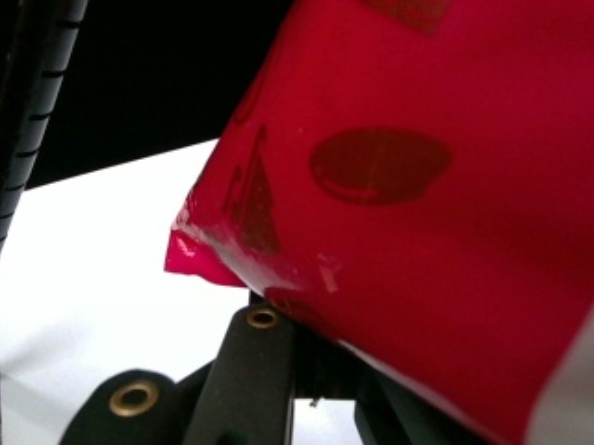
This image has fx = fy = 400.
distance from camera to the spot at (x=21, y=225) = 30.7 centimetres
camera depth of the spot at (x=177, y=169) = 37.7 centimetres
the spot at (x=32, y=403) z-depth = 18.6 centimetres
the spot at (x=52, y=353) vs the spot at (x=101, y=286) nearer = the spot at (x=52, y=353)
depth of the spot at (x=214, y=293) = 24.3 centimetres
depth to the spot at (x=12, y=319) = 22.8 centimetres
the spot at (x=177, y=169) to the spot at (x=52, y=353) dist = 20.8 centimetres
